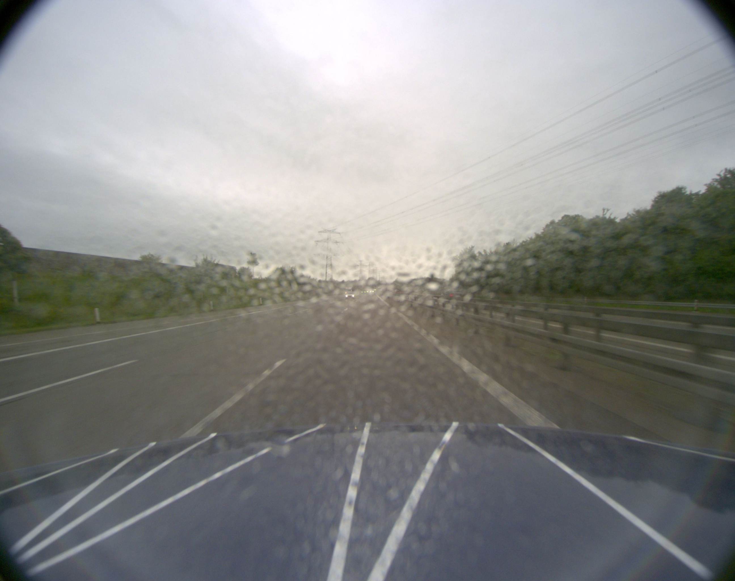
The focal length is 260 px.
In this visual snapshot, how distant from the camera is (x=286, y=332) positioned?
435 inches

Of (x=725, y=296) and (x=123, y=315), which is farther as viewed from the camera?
(x=725, y=296)

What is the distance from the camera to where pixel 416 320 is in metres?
13.9

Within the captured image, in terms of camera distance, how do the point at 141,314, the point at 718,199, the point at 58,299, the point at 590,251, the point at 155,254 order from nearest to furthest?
the point at 58,299, the point at 141,314, the point at 718,199, the point at 590,251, the point at 155,254

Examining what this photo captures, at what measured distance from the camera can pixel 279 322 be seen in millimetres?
14528

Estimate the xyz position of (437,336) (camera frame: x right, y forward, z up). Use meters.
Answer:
(2.42, 9.13, -1.51)

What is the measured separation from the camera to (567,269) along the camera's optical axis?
131 feet

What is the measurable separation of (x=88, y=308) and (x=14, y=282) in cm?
410

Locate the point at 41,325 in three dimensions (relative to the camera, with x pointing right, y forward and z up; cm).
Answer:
(-2070, 1634, -204)

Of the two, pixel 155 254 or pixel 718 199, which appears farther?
pixel 155 254

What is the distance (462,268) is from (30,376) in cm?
7831

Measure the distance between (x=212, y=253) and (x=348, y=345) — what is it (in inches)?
1195

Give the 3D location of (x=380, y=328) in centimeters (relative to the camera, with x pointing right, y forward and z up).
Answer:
(51, 1147, -154)

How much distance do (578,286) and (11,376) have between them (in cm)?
5177

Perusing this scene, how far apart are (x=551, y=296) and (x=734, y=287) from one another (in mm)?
19999

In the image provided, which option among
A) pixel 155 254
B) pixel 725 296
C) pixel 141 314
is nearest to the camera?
pixel 141 314

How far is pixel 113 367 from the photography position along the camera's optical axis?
20.6ft

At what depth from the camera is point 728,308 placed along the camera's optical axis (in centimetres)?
2142

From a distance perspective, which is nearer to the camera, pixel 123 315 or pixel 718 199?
pixel 123 315

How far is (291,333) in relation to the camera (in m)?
10.6

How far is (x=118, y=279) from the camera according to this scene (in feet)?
82.6

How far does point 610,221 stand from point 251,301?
54.4 metres

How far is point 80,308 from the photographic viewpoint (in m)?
19.5
